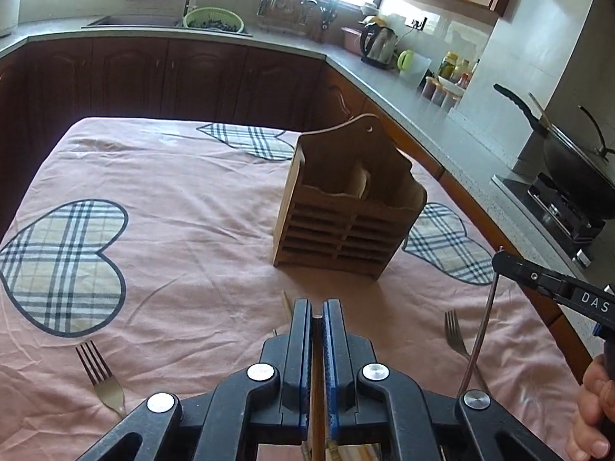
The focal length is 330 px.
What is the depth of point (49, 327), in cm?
24.2
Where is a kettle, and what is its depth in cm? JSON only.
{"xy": [378, 40], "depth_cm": 159.8}
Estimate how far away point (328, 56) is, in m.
1.422
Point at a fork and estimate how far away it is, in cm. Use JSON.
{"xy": [102, 380], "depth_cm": 23.3}
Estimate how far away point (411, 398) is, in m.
0.068
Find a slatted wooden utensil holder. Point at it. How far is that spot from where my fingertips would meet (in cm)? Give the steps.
Where the fingertips would meet: at (313, 312), depth ~ 13.1 cm
Slatted wooden utensil holder: at (351, 204), depth ~ 36.4 cm
Ahead = object depth - fingertip depth = 36.4 - 13.1 = 23.3 cm
Right of the fingertips ~ 4.3 cm
Down from the fingertips ~ -5.9 cm
Total distance = sqrt(ahead**2 + right**2 + down**2) = sqrt(23.3**2 + 4.3**2 + (-5.9)**2) = 24.4 cm
